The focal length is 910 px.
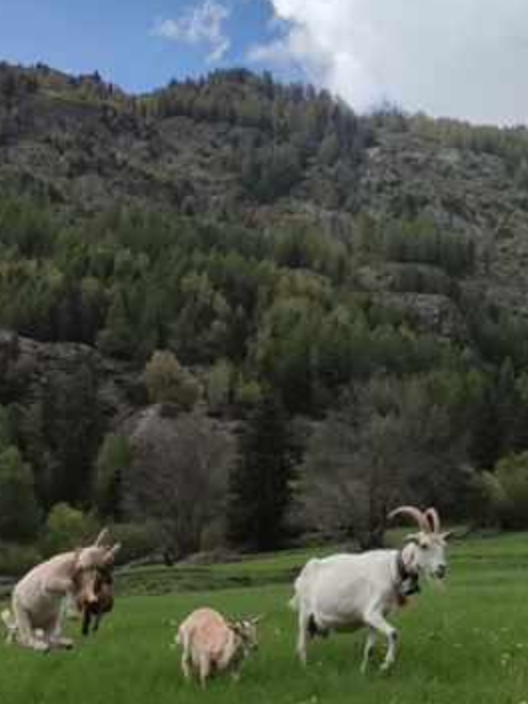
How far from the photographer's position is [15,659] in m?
16.8

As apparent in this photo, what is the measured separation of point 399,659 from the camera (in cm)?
1454

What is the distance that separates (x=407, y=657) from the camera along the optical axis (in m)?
14.8

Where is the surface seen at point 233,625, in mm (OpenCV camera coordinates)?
(-550, 4878, 15544)

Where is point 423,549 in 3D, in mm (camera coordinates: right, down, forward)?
(2560, 3267, 14489)

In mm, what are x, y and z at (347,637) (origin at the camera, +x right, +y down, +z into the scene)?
(1642, 5761, 17643)

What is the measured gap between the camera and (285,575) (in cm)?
5672

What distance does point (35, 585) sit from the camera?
1895 cm

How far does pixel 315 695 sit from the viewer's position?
40.4 feet

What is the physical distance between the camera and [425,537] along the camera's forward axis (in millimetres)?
14645

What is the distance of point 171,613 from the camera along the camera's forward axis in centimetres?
2983

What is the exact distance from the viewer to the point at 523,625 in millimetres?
18339

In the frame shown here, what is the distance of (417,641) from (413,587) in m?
3.00

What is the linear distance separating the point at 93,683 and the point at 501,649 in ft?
22.5

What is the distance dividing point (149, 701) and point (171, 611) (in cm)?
1934
